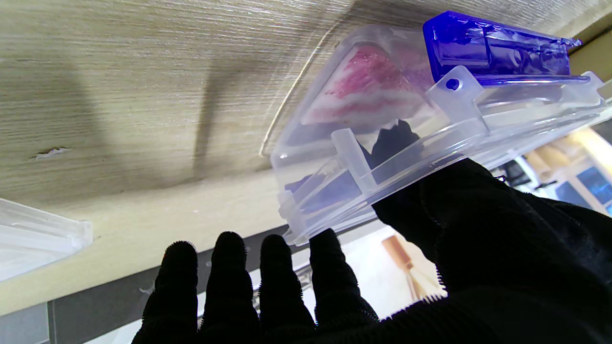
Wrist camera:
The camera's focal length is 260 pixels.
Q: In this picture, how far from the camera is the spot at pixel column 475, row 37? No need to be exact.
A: 115 mm.
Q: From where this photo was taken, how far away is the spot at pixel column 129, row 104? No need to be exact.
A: 103 mm.
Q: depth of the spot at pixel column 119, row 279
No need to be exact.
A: 401 mm.
